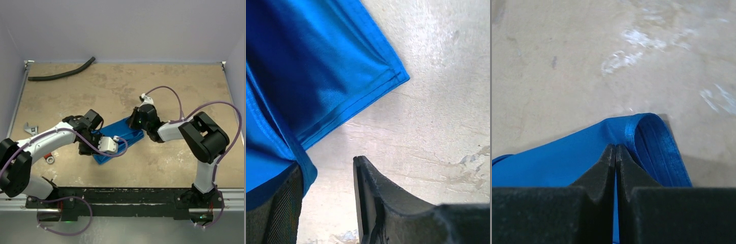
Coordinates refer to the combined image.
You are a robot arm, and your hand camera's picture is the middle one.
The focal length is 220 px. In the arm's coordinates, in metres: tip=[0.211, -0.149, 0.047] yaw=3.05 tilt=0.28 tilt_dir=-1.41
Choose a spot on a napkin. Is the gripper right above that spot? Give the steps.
Napkin: pixel (252, 76)
Going straight down, the gripper lands at: (337, 130)
Gap right in the image ≈ -0.056 m
Gap up in the image ≈ 0.049 m
Image right, in the arm's axes = (cos(yaw), sin(yaw)) = (cos(3.05), sin(3.05)) = (-0.996, 0.091)
Image up, in the arm's axes = (-sin(yaw), cos(yaw)) = (-0.091, -0.996)
Move = gap right · image right + gap up · image up = -0.056 · (-0.996, 0.091) + 0.049 · (-0.091, -0.996) = (0.051, -0.054) m
New position = tip + move = (0.211, -0.149) + (0.051, -0.054) = (0.262, -0.203) m
Distance to move = √(0.051² + (-0.054)²) = 0.074 m
Lined up (within 0.02 m)? 0.074 ≥ 0.02, so no
